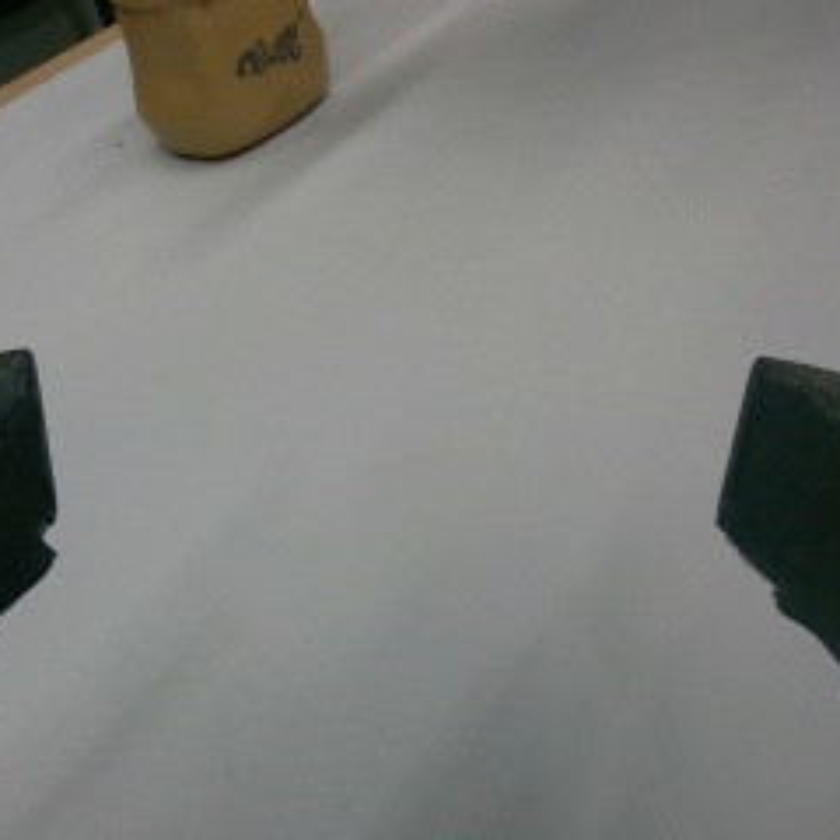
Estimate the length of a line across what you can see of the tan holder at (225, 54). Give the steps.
Physical size ≈ 8.0 cm
Opposite edges: (134, 78), (327, 78)
Size in pixels = 327 - 134 = 193 px
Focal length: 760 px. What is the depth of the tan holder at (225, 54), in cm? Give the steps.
Distance from the camera = focal length * physical size / size in pixels = 760 * 8.0 / 193 = 31.5 cm
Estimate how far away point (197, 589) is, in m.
0.17
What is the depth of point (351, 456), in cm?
18.7
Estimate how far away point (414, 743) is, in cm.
13.6
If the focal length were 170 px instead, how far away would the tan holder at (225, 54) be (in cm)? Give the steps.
Distance from the camera = focal length * physical size / size in pixels = 170 * 8.0 / 193 = 7.0 cm
